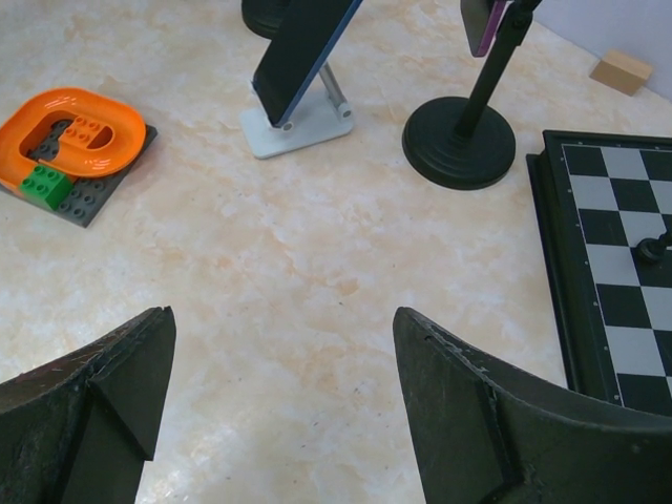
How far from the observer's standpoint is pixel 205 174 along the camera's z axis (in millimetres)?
443

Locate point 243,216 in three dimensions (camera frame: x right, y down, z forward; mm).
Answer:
(-89, -33, 424)

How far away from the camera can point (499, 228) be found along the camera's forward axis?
1.449 ft

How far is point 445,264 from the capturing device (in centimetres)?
41.9

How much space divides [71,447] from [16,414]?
1.9 cm

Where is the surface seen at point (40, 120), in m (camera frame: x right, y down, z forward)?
(-0.294, -0.131, 0.423)

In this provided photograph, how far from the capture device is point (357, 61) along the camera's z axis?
1.744ft

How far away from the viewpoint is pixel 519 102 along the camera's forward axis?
52.0 centimetres

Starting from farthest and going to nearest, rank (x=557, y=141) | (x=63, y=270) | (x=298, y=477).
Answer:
1. (x=557, y=141)
2. (x=63, y=270)
3. (x=298, y=477)

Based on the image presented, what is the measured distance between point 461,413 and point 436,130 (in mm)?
416

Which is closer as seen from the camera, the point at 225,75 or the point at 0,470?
the point at 0,470

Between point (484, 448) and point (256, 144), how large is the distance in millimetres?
415

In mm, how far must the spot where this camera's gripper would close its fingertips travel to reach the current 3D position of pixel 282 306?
243

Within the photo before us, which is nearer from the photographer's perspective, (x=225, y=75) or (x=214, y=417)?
(x=214, y=417)

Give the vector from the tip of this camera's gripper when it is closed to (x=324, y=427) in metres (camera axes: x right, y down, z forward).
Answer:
(0.009, 0.113, 0.198)

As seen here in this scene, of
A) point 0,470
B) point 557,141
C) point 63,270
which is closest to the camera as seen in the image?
point 0,470

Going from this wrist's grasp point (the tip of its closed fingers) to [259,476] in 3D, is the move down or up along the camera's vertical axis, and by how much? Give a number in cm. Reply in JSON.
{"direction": "down", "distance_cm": 14.3}

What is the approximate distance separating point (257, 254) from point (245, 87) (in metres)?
0.210

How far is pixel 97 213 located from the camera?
1.355ft

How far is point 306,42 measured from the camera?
0.380 metres

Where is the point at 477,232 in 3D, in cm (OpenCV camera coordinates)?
(13.0, -1.8, 43.8)

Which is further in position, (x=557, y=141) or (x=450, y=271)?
(x=557, y=141)

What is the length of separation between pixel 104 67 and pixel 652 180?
575 mm

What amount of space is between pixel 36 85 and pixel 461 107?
470mm

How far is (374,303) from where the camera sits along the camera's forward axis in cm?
39.6

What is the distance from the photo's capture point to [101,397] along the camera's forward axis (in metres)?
0.088

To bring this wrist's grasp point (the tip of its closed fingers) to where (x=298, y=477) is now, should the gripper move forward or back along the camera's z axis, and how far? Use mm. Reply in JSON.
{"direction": "forward", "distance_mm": 181}
